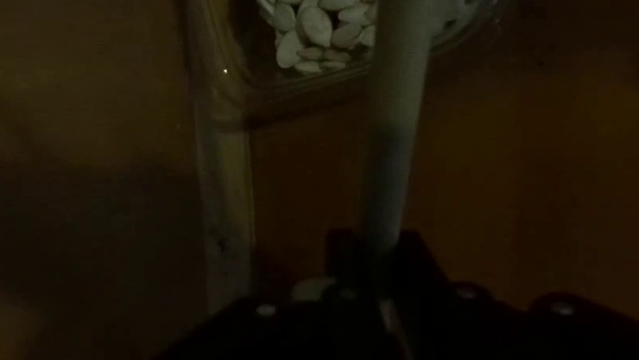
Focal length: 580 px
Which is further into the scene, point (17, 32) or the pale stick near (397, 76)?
Point (17, 32)
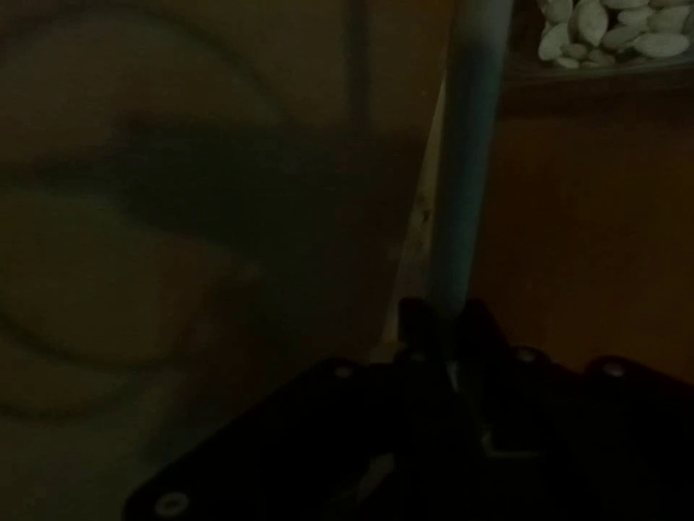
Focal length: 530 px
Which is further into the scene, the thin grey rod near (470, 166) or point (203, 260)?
Point (203, 260)
